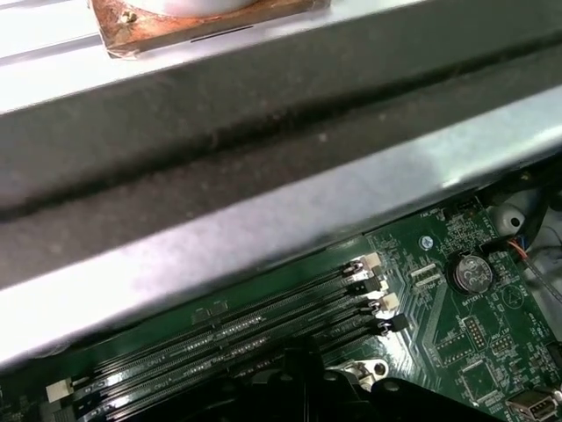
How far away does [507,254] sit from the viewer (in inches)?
7.53

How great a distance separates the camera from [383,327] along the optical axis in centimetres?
16.2

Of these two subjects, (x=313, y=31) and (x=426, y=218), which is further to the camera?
(x=426, y=218)

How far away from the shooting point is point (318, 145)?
3.1cm

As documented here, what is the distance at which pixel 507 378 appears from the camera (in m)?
0.173

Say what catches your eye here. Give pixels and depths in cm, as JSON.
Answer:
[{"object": "grey case wall", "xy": [263, 220], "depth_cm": 2.9}]

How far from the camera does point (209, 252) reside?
0.091ft

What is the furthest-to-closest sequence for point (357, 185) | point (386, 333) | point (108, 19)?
point (108, 19), point (386, 333), point (357, 185)

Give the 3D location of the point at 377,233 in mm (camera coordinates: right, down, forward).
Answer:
(51, 10, 187)

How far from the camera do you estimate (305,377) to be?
0.106 m

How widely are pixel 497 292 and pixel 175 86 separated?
0.207 metres

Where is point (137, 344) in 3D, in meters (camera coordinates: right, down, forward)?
(-0.067, 0.060, 0.160)

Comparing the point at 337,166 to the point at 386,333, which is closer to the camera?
the point at 337,166

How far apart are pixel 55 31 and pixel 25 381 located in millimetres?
209

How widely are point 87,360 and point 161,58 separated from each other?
7.15 inches

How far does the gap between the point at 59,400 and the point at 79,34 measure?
0.215m

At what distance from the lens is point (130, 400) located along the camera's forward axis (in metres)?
0.152

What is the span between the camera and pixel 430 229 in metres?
0.191
